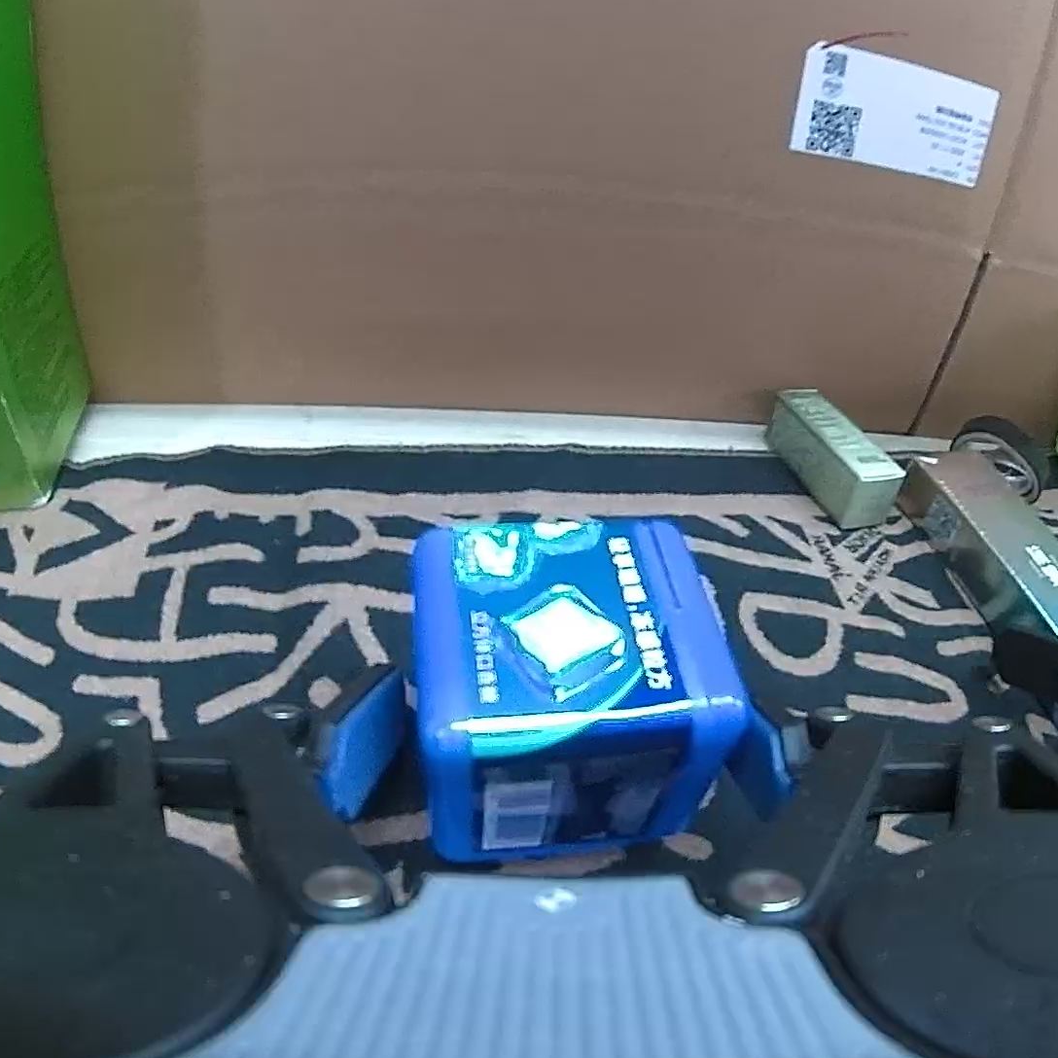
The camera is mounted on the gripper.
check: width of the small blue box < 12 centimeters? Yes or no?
yes

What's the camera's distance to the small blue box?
11 centimeters

